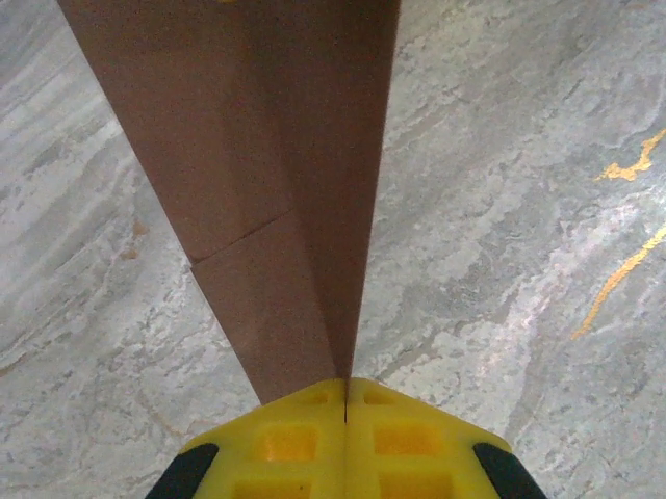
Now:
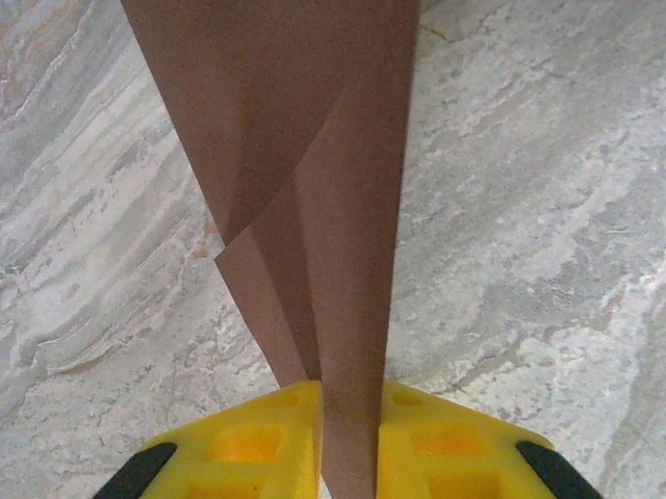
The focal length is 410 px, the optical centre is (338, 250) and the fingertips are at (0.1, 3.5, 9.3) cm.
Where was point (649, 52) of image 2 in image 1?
[536, 87]
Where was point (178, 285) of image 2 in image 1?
[103, 287]
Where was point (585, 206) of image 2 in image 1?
[487, 215]
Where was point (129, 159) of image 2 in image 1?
[51, 157]
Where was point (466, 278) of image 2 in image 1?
[387, 278]
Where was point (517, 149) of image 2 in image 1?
[432, 163]
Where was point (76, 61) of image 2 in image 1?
out of view
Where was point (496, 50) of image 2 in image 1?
[414, 75]
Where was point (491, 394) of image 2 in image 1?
[409, 385]
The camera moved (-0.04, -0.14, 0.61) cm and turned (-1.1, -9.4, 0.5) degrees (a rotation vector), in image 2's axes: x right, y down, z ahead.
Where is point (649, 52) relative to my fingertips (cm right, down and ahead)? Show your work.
Same point in image 1: (536, 87)
Lens distortion: small
With the camera's turn undone = (536, 87) rotated by (1.1, 9.4, -0.5) degrees = (627, 58)
Shift in x = 627 − 649 = -22 px
Pixels from centre = 627 − 338 = 289 px
Depth = (focal length × move right − pixels from centre × move ahead) ÷ shift = (410 × (-0.04) − 289 × 0.61) ÷ (-22) = (-16.4 − 176.29) ÷ (-22) = -192.69 ÷ (-22) = 8.8 cm
Right of the camera = (x − centre x) × depth ÷ focal length = (649 − 338) × 8.8 ÷ 410 = 6.7 cm
Down from the camera = (y − centre y) × depth ÷ focal length = (52 − 250) × 8.8 ÷ 410 = -4.2 cm
Offset = (right, down, depth) − fingertips = (6.7, -4.2, 8.8) − (0.1, 3.5, 9.3) = (6.6, -7.7, -0.5) cm
Is that point where the fingertips would close? no
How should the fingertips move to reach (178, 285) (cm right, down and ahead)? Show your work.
Same point in image 1: (103, 287)
Lens distortion: small
With the camera's turn undone = (103, 287) rotated by (1.1, 9.4, -0.5) degrees = (186, 278)
Shift in x = 186 − 178 = 8 px, too small to triangulate
Depth by eye ≈ 11.6 cm
Right of the camera = (x − centre x) × depth ÷ focal length = (178 − 338) × 11.6 ÷ 410 = -4.5 cm
Down from the camera = (y − centre y) × depth ÷ focal length = (285 − 250) × 11.6 ÷ 410 = 1.0 cm
Offset = (right, down, depth) − fingertips = (-4.5, 1.0, 11.6) − (0.1, 3.5, 9.3) = (-4.6, -2.5, 2.3) cm
Is that point where the fingertips would close? no
